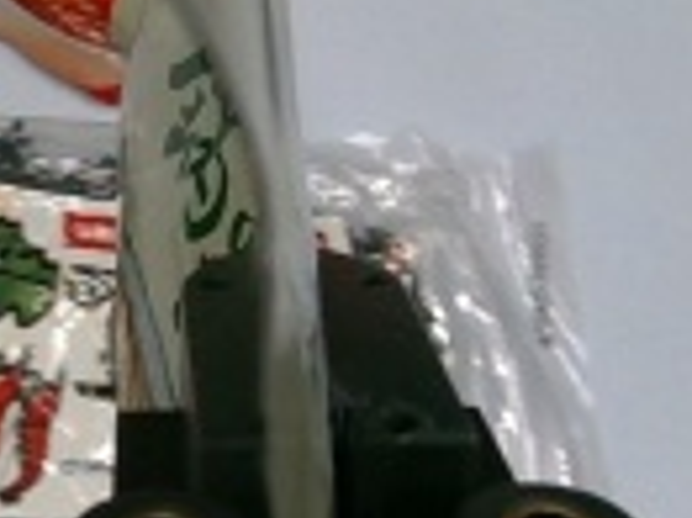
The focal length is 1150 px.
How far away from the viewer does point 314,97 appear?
0.401 m

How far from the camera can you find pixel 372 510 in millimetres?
79

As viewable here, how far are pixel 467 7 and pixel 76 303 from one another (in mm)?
206

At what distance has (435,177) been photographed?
38.4 cm

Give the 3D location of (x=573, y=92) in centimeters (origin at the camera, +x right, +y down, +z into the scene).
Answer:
(8.0, -6.0, 43.0)

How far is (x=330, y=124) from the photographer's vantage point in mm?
396

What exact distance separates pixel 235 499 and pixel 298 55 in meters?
0.342

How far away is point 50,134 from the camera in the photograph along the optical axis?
0.348m

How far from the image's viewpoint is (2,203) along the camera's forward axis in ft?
1.052

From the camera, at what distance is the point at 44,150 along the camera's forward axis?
0.342 meters

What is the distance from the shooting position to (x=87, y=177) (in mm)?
340

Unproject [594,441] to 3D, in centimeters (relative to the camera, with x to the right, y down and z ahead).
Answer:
(7.2, 5.4, 35.5)

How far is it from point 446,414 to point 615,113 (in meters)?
0.363

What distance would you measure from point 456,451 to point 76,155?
28.3 cm

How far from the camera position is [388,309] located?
100 millimetres

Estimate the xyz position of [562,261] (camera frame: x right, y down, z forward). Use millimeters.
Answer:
(68, 1, 386)

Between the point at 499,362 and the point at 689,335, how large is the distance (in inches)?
2.89

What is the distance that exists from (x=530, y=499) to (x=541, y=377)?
286mm
